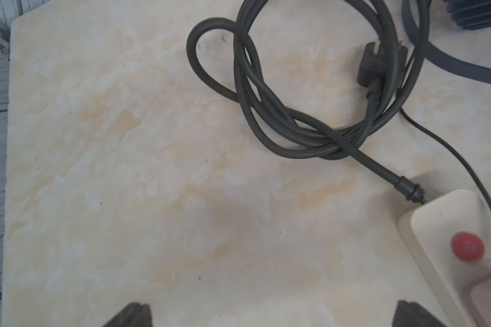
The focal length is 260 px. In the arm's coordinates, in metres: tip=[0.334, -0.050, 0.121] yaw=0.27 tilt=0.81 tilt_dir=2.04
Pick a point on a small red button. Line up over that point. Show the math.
Small red button: pixel (469, 248)
Going straight down, the gripper lands at: (292, 281)
Offset right in the image ≈ 0.107 m
Offset up in the image ≈ 0.020 m
Image right, in the arm's axes = (cos(yaw), sin(yaw)) = (cos(0.27), sin(0.27)) = (0.964, 0.267)
Image up, in the arm's axes = (-sin(yaw), cos(yaw)) = (-0.267, 0.964)
Move = offset right × image right + offset up × image up = 0.107 × (0.964, 0.267) + 0.020 × (-0.267, 0.964) = (0.098, 0.048) m
Target = tip + move = (0.334, -0.050) + (0.098, 0.048) = (0.432, -0.002) m
Distance to move = √(0.098² + 0.048²) = 0.109 m
Lined up to begin with (within 0.02 m)? 0.109 ≥ 0.02, so no
